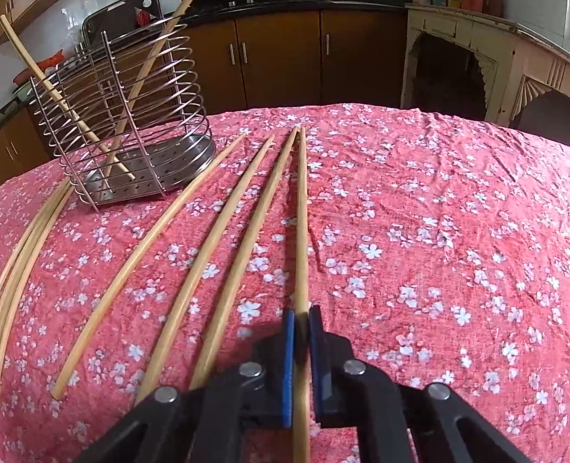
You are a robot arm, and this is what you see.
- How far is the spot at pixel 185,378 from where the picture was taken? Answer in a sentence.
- The spot at pixel 185,378 lies at roughly 11.0 cm from the camera.
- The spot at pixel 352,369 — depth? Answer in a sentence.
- The scene depth at the spot at pixel 352,369 is 6.9 cm.
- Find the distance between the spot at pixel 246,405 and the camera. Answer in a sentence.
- The spot at pixel 246,405 appears at a camera distance of 6.2 cm.
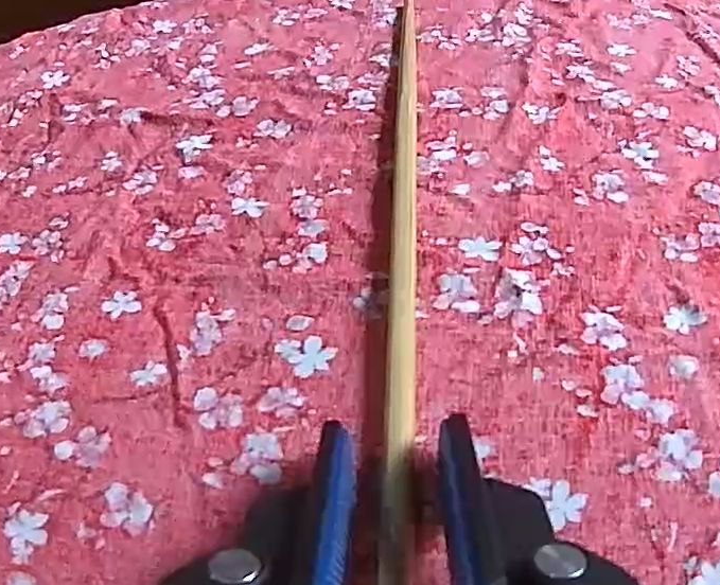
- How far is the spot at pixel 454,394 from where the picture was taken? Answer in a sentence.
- The spot at pixel 454,394 lies at roughly 13.8 cm from the camera.
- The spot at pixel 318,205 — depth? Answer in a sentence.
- The scene depth at the spot at pixel 318,205 is 18.1 cm.
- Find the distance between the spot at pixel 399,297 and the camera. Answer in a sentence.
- The spot at pixel 399,297 appears at a camera distance of 15.3 cm.
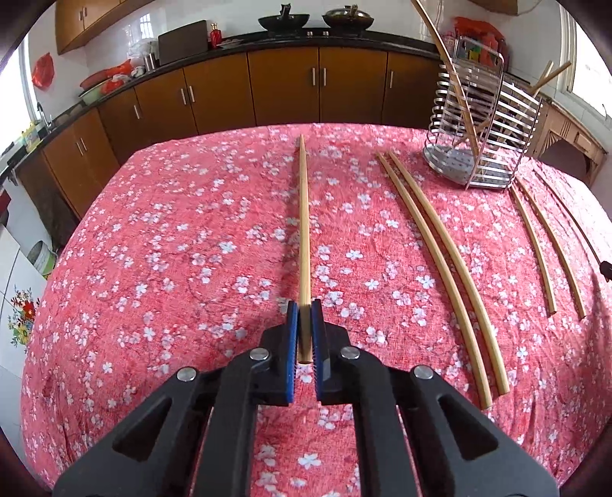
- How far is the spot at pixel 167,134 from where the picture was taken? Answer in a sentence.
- The spot at pixel 167,134 lies at roughly 121.5 cm from the camera.
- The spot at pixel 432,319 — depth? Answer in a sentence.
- The scene depth at the spot at pixel 432,319 is 12.6 cm.
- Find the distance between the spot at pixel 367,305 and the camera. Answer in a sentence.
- The spot at pixel 367,305 appears at a camera distance of 13.6 cm.
